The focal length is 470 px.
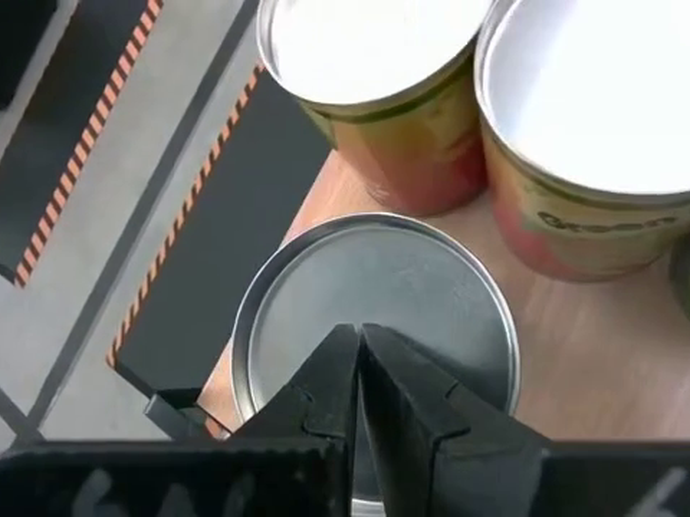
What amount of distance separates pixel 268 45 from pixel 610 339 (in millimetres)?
151

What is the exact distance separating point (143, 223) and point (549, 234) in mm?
1572

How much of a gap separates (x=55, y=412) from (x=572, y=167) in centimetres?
181.9

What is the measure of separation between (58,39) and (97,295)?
1149 millimetres

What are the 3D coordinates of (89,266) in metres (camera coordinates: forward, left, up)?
(1.567, 0.892, -0.028)

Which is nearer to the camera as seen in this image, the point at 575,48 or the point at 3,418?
the point at 575,48

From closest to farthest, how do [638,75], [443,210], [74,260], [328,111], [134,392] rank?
[638,75]
[328,111]
[443,210]
[134,392]
[74,260]

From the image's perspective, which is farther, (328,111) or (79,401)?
(79,401)

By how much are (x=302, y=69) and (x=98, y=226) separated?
170.2 centimetres

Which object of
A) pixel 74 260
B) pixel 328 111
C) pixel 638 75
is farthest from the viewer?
pixel 74 260

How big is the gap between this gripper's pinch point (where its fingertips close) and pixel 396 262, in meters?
0.036

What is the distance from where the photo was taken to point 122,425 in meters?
1.397

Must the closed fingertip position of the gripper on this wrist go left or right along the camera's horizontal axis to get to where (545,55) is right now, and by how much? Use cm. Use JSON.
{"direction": "right", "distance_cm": 3.9}

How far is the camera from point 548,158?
97 millimetres

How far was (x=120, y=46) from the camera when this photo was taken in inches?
67.76

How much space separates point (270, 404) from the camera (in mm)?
67

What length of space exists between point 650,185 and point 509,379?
0.058m

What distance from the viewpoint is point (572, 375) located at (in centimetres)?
17.3

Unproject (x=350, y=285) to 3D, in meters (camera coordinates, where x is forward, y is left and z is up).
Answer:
(0.142, -0.001, -0.008)

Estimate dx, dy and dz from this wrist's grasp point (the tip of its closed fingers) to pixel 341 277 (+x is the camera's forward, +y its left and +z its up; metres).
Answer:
(0.034, 0.004, 0.014)

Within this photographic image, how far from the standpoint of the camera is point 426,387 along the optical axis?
0.074 meters

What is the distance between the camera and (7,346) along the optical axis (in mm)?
1635

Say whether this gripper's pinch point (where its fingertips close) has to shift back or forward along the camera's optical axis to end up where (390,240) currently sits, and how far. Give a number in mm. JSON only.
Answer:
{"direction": "forward", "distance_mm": 30}

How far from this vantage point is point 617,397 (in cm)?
16.6

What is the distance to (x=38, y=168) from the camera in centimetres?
175.7

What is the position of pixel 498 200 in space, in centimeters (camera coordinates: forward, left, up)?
(15.5, -5.0, 1.9)

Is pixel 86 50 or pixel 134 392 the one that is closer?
pixel 134 392
